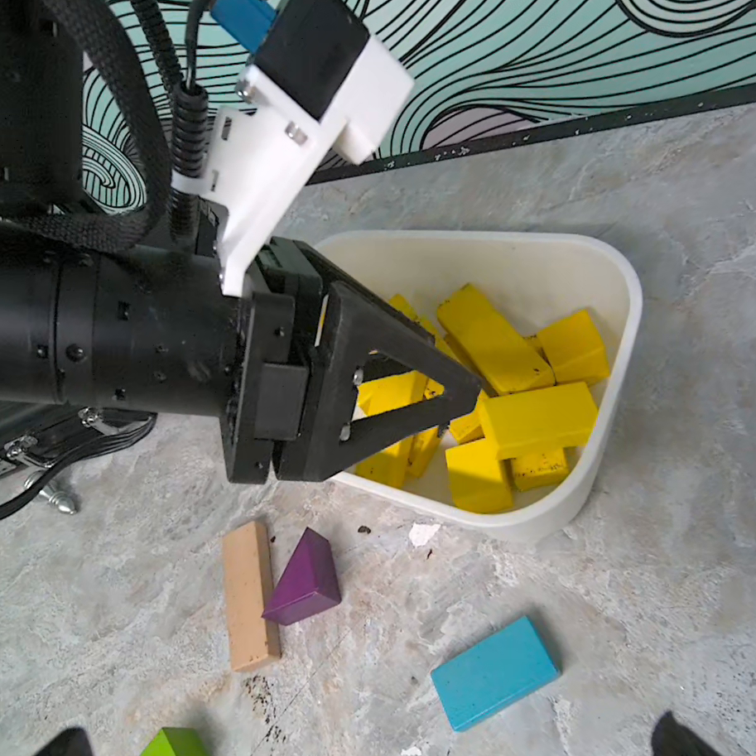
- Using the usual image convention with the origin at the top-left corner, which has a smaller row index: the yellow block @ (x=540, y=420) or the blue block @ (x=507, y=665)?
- the yellow block
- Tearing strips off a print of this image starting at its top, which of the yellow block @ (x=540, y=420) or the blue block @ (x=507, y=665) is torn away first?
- the yellow block
